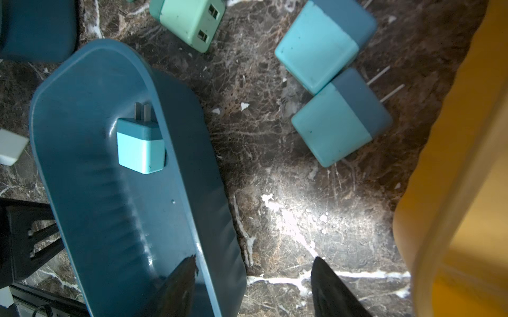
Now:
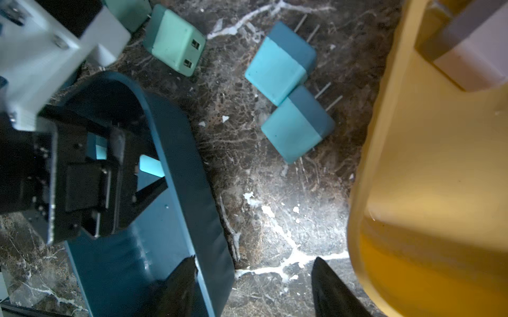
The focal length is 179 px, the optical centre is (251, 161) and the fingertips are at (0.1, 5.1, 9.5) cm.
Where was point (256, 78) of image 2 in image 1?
[290, 57]
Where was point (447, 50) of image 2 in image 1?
out of view
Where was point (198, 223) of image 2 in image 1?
[208, 224]
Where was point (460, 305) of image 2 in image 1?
out of view
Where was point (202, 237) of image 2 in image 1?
[213, 239]
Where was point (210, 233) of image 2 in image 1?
[223, 236]
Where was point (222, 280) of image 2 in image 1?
[236, 287]
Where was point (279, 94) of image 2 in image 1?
[319, 78]
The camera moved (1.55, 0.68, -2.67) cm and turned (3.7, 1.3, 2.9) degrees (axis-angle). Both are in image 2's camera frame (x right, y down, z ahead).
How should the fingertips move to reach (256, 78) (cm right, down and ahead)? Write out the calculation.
Match in image 1: (290, 57)
Lens distortion: small
Without the rotation = (290, 57) rotated by (-3.7, -1.3, -2.9) degrees = (280, 71)
Disparity in x = 280 - 256 = 24 px
Pixels from centre = 280 - 251 = 29 px
Depth = (focal length · move right - pixels from centre · move ahead) / disparity = (179 · 1.55 - 29 · (-2.67)) / 24 = (277.45 - (-77.43)) / 24 = 354.88 / 24 = 14.8 cm
Right of the camera ≈ 0.4 cm
Down from the camera ≈ -6.4 cm
Offset = (right, down, depth) - fingertips = (0.4, -6.4, 14.8) - (0.1, 5.1, 9.5) = (0.3, -11.5, 5.3) cm
If I closed now, would that point be between the fingertips? no
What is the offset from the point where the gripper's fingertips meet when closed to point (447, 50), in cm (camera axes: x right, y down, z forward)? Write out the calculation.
Match in image 1: out of view, so can't triangulate
Depth ≈ 11.0 cm
Right of the camera ≈ 12.1 cm
Down from the camera ≈ -6.4 cm
Offset = (right, down, depth) - fingertips = (12.1, -6.4, 11.0) - (0.1, 5.1, 9.5) = (12.0, -11.5, 1.5) cm
If I closed now, would that point be between the fingertips? no
